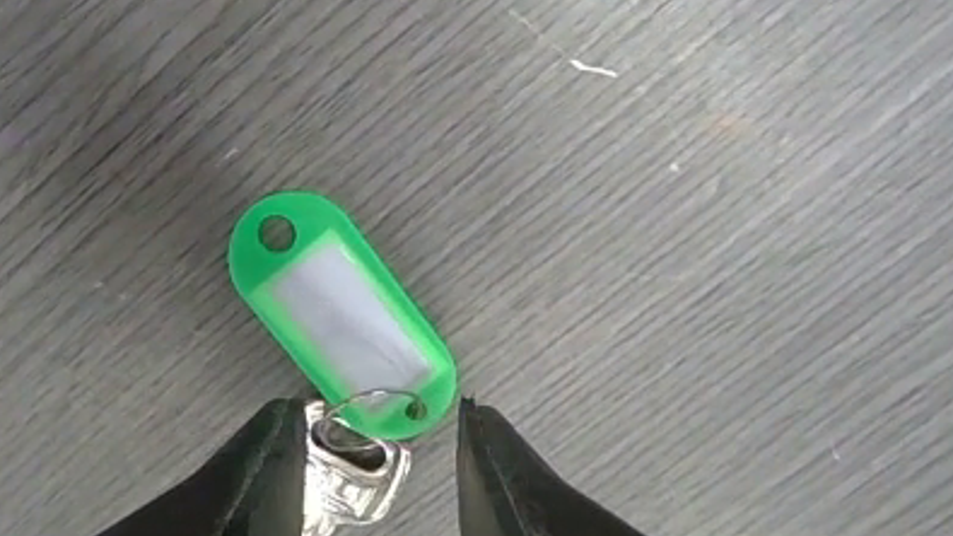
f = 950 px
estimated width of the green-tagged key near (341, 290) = 2.2 cm.
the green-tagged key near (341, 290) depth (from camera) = 15.5 cm.
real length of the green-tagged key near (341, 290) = 4.9 cm.
